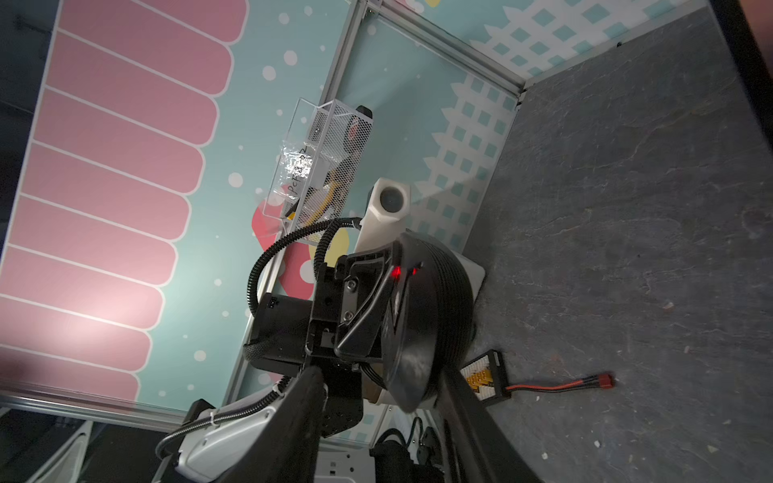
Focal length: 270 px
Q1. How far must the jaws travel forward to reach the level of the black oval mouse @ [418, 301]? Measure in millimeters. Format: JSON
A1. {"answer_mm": 17}

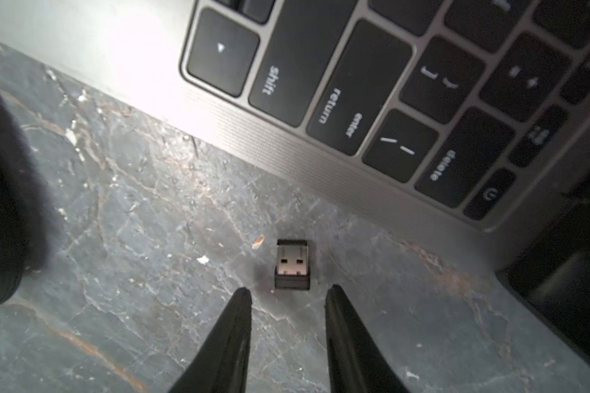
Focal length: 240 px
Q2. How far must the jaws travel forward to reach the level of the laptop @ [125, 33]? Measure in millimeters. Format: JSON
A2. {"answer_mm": 19}

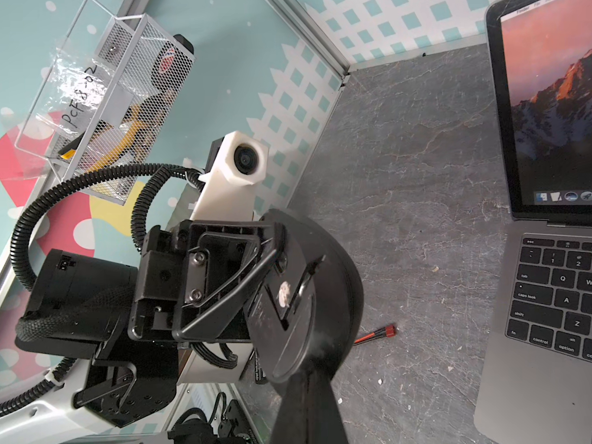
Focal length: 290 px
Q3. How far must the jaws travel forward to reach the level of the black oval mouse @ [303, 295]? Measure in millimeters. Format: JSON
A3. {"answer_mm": 27}

